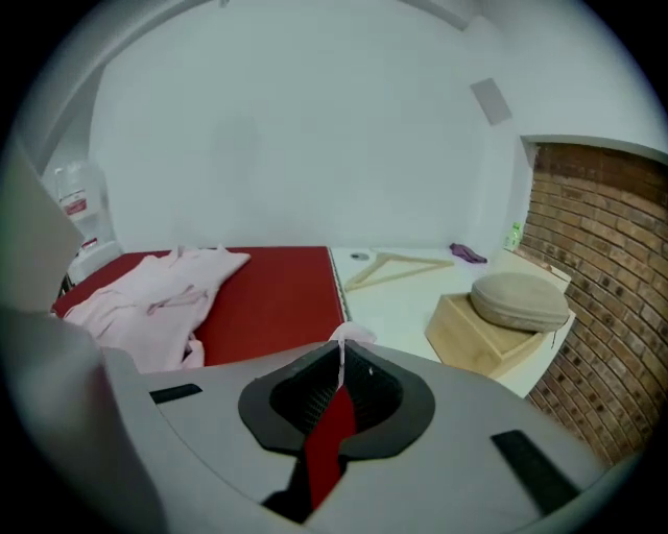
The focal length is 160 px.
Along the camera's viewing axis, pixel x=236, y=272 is 384 mm out.
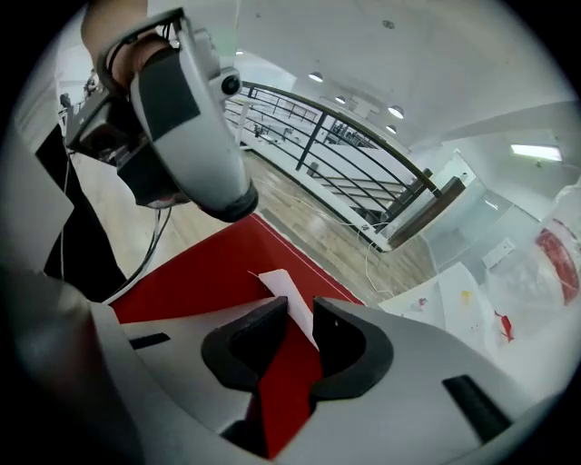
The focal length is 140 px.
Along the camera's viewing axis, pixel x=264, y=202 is 1375 mm out.
